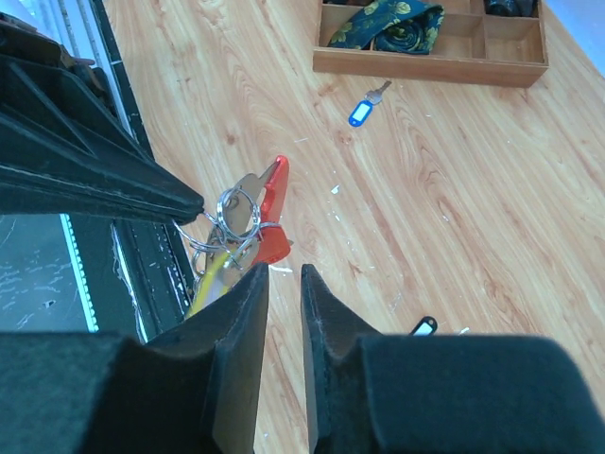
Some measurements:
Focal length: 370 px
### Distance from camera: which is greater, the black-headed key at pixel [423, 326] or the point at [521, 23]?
point at [521, 23]

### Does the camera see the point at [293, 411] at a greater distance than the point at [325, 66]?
No.

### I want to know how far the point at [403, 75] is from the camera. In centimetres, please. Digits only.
57.6

